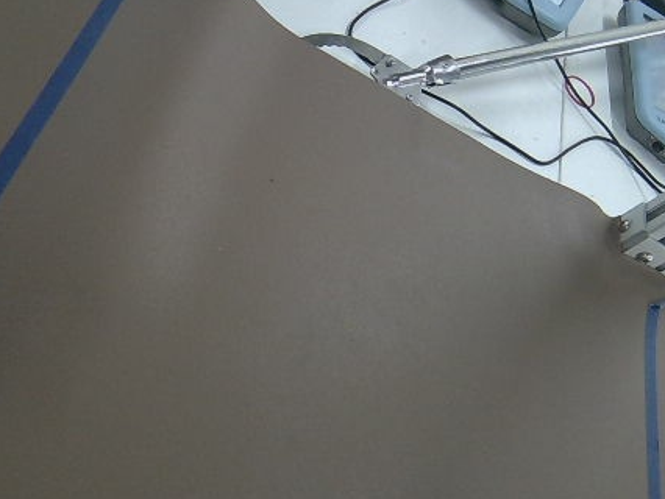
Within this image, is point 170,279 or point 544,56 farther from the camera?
point 544,56

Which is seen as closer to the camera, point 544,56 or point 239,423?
point 239,423

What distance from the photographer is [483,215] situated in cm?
47.0

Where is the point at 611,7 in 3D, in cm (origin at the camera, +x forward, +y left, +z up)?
(93.1, -34.4, 30.0)

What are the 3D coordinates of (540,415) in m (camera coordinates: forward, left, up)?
(0.414, -0.118, -0.094)

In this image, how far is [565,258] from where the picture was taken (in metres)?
0.49

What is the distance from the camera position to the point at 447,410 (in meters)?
0.38

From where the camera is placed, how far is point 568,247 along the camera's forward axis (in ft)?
1.63

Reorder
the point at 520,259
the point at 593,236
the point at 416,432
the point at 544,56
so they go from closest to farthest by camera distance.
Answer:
the point at 416,432 → the point at 520,259 → the point at 593,236 → the point at 544,56

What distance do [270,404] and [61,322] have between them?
0.333 feet

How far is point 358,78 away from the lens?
474mm

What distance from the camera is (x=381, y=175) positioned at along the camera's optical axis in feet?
1.45

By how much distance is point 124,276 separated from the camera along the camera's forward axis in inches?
12.99

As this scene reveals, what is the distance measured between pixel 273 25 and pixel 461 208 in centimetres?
16.4

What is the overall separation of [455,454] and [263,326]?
0.12 m

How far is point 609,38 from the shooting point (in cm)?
77.9

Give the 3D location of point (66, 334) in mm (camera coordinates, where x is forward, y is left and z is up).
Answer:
(304, 114, -36)

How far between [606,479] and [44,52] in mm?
383

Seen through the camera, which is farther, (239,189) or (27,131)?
(239,189)

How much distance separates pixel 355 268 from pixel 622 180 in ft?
1.54

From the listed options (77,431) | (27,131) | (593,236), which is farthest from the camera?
(593,236)

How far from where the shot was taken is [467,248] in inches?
17.69

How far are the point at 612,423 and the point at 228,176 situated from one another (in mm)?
269
